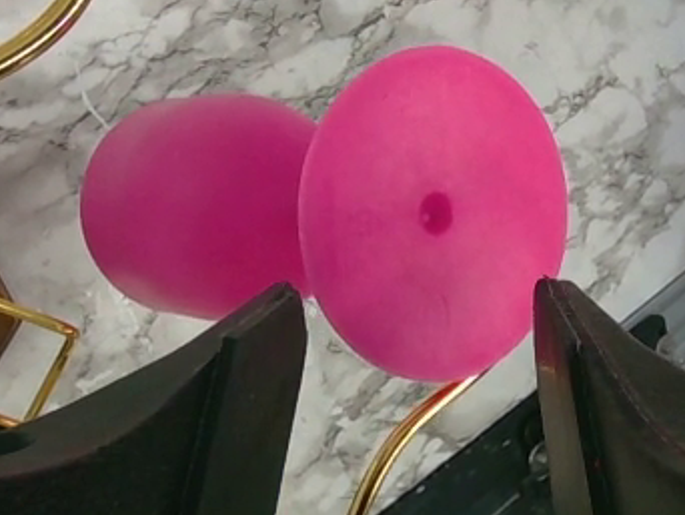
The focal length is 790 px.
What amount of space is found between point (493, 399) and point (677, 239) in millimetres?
265

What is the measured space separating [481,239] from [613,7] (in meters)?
0.516

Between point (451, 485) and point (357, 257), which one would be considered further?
point (451, 485)

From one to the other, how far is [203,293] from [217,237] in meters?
0.023

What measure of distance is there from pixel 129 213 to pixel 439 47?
0.418 ft

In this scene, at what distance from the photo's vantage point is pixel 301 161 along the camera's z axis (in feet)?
0.760

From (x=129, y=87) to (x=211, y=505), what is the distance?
344 mm

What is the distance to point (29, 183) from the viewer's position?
15.25 inches

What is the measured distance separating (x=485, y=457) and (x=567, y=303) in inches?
19.30

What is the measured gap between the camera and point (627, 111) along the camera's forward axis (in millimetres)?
643

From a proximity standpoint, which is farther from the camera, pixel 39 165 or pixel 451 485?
pixel 451 485

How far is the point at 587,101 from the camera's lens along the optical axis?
612 mm

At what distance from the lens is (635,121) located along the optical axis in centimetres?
65.0

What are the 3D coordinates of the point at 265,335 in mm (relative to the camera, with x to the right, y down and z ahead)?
(-11, 11, 120)

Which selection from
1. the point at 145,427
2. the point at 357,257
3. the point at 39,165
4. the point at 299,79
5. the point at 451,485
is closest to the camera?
the point at 145,427

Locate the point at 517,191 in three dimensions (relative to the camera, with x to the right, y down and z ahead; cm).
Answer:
(4.3, -1.6, 18.8)

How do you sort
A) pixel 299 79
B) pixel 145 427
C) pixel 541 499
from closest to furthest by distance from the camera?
pixel 145 427
pixel 299 79
pixel 541 499

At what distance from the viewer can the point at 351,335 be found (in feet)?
0.543

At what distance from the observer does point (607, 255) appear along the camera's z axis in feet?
2.123

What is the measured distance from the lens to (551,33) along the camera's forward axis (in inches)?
22.72

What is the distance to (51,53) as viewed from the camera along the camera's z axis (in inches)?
15.12

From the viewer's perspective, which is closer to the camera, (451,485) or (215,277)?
(215,277)

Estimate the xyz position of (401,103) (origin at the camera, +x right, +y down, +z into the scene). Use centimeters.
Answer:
(1.3, -3.4, 16.9)
